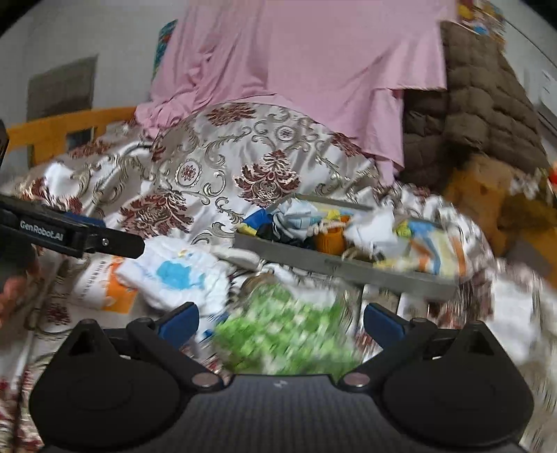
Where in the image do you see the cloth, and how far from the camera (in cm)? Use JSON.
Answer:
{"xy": [181, 275], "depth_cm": 26.9}

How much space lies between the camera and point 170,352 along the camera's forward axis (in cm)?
6.5

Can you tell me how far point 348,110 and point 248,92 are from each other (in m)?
0.428

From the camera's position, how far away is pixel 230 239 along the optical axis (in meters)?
0.445

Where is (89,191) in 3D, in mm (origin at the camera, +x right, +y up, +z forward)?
(-335, 87, 352)

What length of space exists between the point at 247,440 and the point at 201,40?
133.1 centimetres

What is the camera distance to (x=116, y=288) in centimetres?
22.5

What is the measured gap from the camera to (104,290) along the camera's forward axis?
21.7 centimetres

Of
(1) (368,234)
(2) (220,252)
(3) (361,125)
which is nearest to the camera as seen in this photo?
(2) (220,252)

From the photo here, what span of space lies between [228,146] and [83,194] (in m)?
0.385

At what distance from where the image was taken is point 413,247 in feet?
1.143

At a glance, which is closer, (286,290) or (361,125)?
(286,290)

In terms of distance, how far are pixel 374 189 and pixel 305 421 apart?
66.6 cm

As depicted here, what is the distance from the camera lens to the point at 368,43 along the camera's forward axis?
31.96 inches

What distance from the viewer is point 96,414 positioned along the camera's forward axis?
0.034 meters

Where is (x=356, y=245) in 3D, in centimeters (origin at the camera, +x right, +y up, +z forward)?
(10.4, -0.6, 35.4)

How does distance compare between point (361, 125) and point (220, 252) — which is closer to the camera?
point (220, 252)

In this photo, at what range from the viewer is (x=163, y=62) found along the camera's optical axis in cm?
90.6
